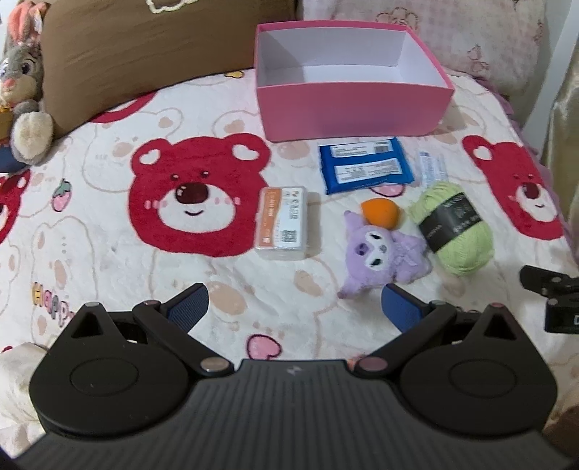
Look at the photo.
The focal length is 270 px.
Query: Suppose two copies of the orange ball at pixel (380, 213) slid sideways at the same speed in opposite directions. Which way, left or right, is the one that exits the photo last going?
(1) right
(2) left
Result: (2)
Query: Assuming x increases rightward, does the orange ball at pixel (380, 213) have a smaller x-coordinate than the image's centre pixel?
(1) no
(2) yes
Result: (1)
